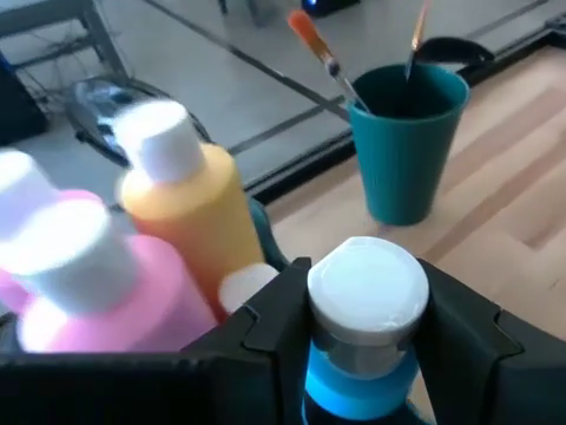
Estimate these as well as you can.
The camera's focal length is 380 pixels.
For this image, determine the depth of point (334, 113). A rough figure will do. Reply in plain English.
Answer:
Somewhere near 2062 mm.
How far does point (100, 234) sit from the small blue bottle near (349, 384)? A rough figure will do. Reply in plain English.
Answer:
About 76 mm, straight-line.
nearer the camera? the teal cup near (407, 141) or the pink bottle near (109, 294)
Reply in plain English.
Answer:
The closer one is the pink bottle.
